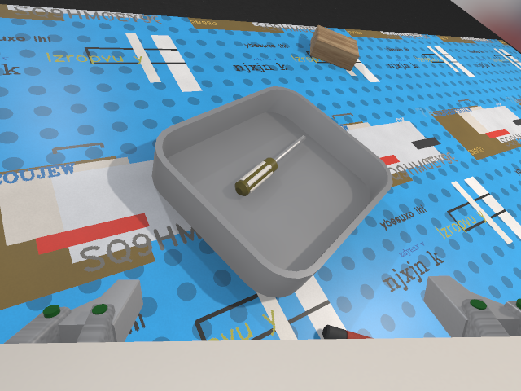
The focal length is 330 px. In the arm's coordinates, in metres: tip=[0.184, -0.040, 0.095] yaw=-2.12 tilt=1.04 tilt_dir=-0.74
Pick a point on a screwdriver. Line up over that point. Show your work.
Screwdriver: pixel (263, 171)
Spot straight below the gripper: (241, 335)
Gap right in the image ≈ 0.009 m
Gap up in the image ≈ 0.105 m
Image right, in the arm's axes = (cos(yaw), sin(yaw)) = (cos(-2.12), sin(-2.12)) = (-0.522, -0.853)
Image up, in the arm's axes = (-sin(yaw), cos(yaw)) = (0.853, -0.522)
Move = gap right × image right + gap up × image up = 0.009 × (-0.522, -0.853) + 0.105 × (0.853, -0.522) = (0.085, -0.062) m
Goal = tip + move = (0.184, -0.040) + (0.085, -0.062) = (0.269, -0.102) m
Distance to move = √(0.085² + (-0.062)²) = 0.105 m
Lined up to begin with (within 0.02 m)? 0.105 ≥ 0.02, so no
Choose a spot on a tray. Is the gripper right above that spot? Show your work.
Tray: pixel (281, 203)
Spot straight below the gripper: (241, 335)
Gap right in the image ≈ 0.025 m
Gap up in the image ≈ 0.089 m
Image right, in the arm's axes = (cos(yaw), sin(yaw)) = (cos(-2.12), sin(-2.12)) = (-0.522, -0.853)
Image up, in the arm's axes = (-sin(yaw), cos(yaw)) = (0.853, -0.522)
Move = gap right × image right + gap up × image up = 0.025 × (-0.522, -0.853) + 0.089 × (0.853, -0.522) = (0.063, -0.068) m
Goal = tip + move = (0.184, -0.040) + (0.063, -0.068) = (0.247, -0.108) m
Distance to move = √(0.063² + (-0.068)²) = 0.093 m
Lined up (within 0.02 m)? 0.093 ≥ 0.02, so no
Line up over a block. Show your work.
Block: pixel (334, 48)
Spot straight below the gripper: (241, 335)
Gap right in the image ≈ 0.096 m
Gap up in the image ≈ 0.316 m
Image right, in the arm's axes = (cos(yaw), sin(yaw)) = (cos(-2.12), sin(-2.12)) = (-0.522, -0.853)
Image up, in the arm's axes = (-sin(yaw), cos(yaw)) = (0.853, -0.522)
Move = gap right × image right + gap up × image up = 0.096 × (-0.522, -0.853) + 0.316 × (0.853, -0.522) = (0.219, -0.247) m
Goal = tip + move = (0.184, -0.040) + (0.219, -0.247) = (0.403, -0.287) m
Distance to move = √(0.219² + (-0.247)²) = 0.330 m
Lined up to begin with (within 0.02 m)? 0.330 ≥ 0.02, so no
